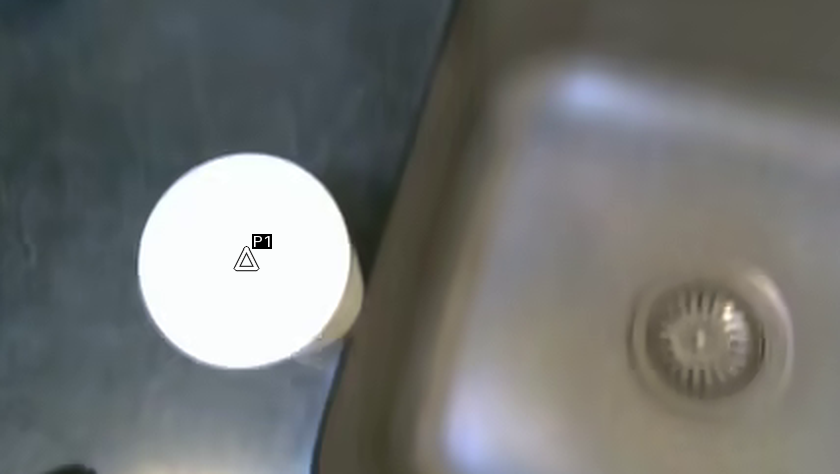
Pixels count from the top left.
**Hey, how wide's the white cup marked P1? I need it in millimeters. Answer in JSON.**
{"result_mm": 72}

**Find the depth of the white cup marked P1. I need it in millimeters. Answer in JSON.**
{"result_mm": 217}

